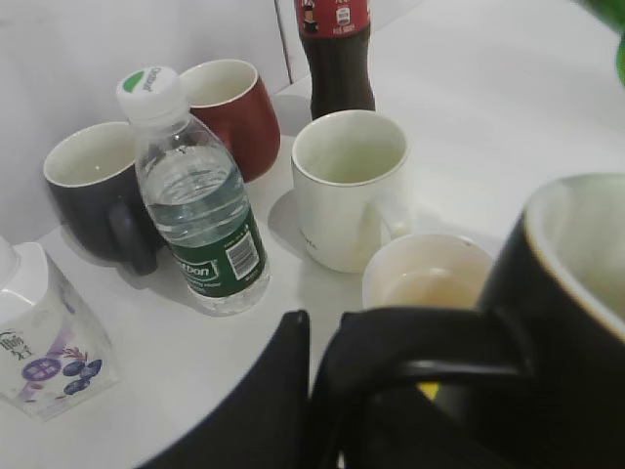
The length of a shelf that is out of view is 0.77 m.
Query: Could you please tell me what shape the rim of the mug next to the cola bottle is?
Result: Round
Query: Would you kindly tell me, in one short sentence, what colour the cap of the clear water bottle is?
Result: The cap is white with a green mark on top.
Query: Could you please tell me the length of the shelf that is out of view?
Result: 0.77 m
Query: How far away from the viewer does the small white carton seen at column 39, row 332 sit in centimeters?
Result: around 26.3 cm
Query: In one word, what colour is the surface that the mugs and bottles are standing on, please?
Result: White
